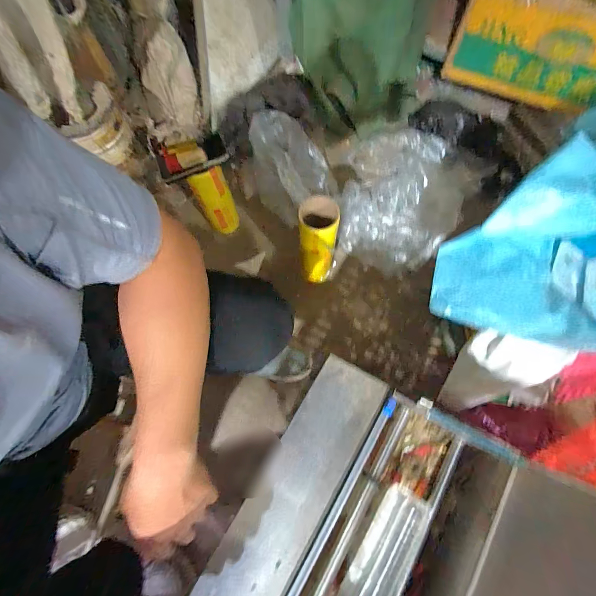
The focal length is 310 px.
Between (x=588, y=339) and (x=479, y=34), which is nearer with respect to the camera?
(x=588, y=339)

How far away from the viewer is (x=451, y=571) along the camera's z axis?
435 mm

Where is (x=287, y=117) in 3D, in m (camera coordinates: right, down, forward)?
(-0.032, -0.543, 0.944)

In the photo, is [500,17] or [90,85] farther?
[90,85]

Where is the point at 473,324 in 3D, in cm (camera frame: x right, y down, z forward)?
(26.8, 4.1, 47.9)

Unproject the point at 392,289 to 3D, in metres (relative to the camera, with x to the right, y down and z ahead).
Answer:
(0.273, -0.024, 0.904)

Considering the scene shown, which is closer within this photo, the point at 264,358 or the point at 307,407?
the point at 264,358

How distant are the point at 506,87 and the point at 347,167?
1.473 feet

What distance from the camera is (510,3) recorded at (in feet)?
2.160

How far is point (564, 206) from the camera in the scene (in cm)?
41.2

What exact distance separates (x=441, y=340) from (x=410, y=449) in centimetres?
44.6

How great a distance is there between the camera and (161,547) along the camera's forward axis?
0.364 metres

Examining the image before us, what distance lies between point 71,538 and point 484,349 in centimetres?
93.6

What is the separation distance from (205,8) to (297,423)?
4.144 ft

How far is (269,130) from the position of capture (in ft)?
2.863

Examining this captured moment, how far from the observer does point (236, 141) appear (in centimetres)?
102.3

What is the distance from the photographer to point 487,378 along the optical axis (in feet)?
1.710

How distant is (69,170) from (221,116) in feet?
3.336

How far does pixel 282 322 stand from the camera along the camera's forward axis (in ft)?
1.358

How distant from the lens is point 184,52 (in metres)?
1.029

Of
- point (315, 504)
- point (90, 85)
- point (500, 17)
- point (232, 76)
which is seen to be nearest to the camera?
point (315, 504)

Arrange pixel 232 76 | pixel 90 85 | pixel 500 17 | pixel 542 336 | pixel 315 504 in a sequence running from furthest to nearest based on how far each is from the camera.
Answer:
pixel 232 76 > pixel 90 85 > pixel 500 17 > pixel 542 336 > pixel 315 504

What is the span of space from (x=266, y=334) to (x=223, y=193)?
21.20 inches
